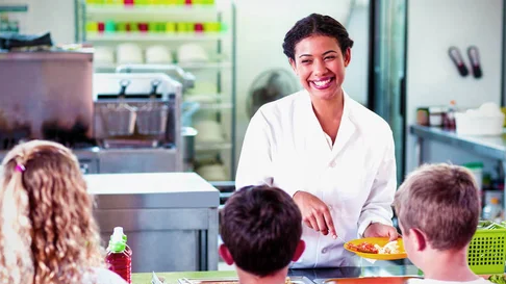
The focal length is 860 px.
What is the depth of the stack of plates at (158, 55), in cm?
775.8
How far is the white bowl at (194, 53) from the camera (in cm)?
782.4
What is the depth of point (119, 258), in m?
2.270
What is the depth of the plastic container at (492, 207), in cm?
639.5
